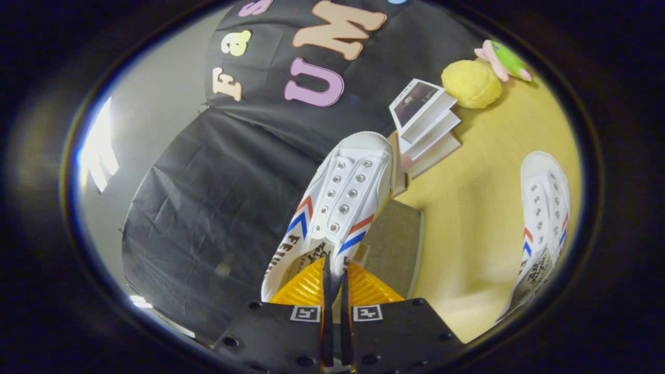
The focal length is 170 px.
1. Find which of the spot at pixel (297, 197) and the spot at pixel (456, 203) lies farther from the camera.
the spot at pixel (297, 197)
2. What's the camera depth reading for the spot at pixel (233, 116)?
1108 millimeters
3. I want to know how far the spot at pixel (407, 167) is from the camera.
419 millimeters
4. Depth of the spot at pixel (380, 100) from the viewer?
724 millimeters
5. Would you say the spot at pixel (238, 226) sits under 2000 millimeters away from the camera? (yes/no)
yes
6. Checking: how far is the spot at pixel (415, 284) from my camera right now?
241 millimeters
7. Tell me the distance between the spot at pixel (415, 284) and the spot at pixel (380, 100).
878 millimeters
8. Please compute the straight-line distance between the spot at pixel (238, 226) and the spot at pixel (297, 197).
415 millimeters
